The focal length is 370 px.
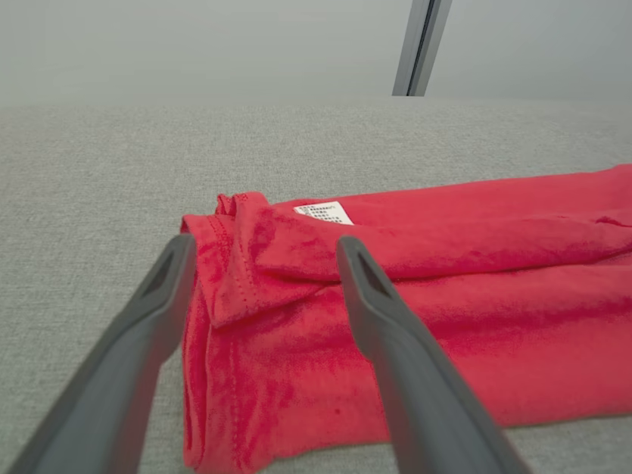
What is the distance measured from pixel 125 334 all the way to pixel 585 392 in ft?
0.577

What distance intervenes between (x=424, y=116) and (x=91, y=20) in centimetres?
59.1

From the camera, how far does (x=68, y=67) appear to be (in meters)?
0.627

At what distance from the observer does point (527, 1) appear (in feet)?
2.088

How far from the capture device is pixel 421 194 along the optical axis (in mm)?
239

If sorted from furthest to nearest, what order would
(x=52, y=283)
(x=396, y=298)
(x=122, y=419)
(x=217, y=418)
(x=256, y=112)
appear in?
1. (x=256, y=112)
2. (x=52, y=283)
3. (x=217, y=418)
4. (x=396, y=298)
5. (x=122, y=419)

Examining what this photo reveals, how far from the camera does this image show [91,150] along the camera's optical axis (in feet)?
0.915

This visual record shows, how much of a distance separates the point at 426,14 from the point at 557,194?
0.536m

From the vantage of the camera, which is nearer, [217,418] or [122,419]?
[122,419]

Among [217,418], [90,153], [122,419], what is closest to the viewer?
[122,419]

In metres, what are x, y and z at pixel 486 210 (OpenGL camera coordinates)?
(0.100, 0.016, -0.230)

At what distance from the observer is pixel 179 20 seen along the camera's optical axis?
0.593 meters

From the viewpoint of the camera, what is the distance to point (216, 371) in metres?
0.143

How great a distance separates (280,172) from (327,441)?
176 mm

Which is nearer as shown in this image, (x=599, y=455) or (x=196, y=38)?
(x=599, y=455)

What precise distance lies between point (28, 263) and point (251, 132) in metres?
0.192

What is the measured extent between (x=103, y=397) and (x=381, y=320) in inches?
2.10

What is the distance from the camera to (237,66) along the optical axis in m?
0.653

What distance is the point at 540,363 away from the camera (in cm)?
16.8

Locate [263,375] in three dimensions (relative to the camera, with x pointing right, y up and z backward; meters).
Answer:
(-0.021, -0.055, -0.148)

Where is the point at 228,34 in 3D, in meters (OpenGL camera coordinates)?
(-0.150, 0.351, -0.615)

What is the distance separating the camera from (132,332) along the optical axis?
2.75 inches

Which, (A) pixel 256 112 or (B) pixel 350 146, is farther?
(A) pixel 256 112
